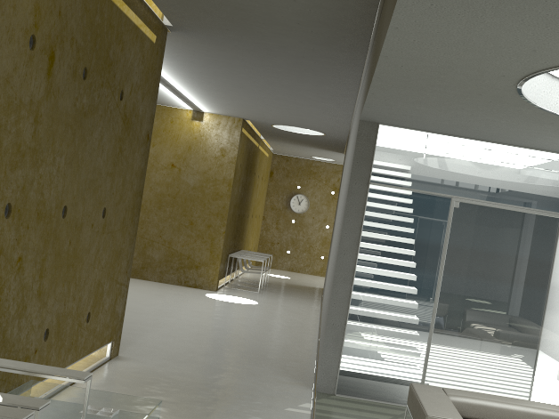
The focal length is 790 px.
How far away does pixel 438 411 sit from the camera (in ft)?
16.5

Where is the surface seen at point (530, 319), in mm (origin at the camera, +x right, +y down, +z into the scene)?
(2458, 1077, 7532)

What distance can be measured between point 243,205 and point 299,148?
296 centimetres

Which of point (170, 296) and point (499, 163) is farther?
point (170, 296)

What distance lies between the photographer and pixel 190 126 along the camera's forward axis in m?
15.0

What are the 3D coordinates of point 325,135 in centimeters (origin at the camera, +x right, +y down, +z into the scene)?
(91, -145, 1560)

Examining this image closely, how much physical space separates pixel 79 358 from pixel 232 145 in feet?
28.3

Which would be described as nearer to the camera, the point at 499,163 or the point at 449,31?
the point at 449,31

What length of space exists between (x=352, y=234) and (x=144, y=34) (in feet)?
8.73

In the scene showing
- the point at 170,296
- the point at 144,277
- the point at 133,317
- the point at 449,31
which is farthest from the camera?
the point at 144,277

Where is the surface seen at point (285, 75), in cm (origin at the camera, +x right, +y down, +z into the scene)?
(7, -159, 947)

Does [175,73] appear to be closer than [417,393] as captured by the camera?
No

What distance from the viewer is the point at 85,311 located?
670 centimetres

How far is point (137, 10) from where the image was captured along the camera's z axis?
689cm

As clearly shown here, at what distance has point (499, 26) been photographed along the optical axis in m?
3.59

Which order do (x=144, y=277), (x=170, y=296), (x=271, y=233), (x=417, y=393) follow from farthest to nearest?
(x=271, y=233), (x=144, y=277), (x=170, y=296), (x=417, y=393)

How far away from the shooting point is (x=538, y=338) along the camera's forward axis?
24.7 feet

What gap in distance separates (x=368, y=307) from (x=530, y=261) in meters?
1.64

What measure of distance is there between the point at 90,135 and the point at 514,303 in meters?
4.24

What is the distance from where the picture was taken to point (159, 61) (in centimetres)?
793

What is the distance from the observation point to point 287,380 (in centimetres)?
804

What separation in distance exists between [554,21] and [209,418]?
413 cm

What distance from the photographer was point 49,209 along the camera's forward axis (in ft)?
18.0
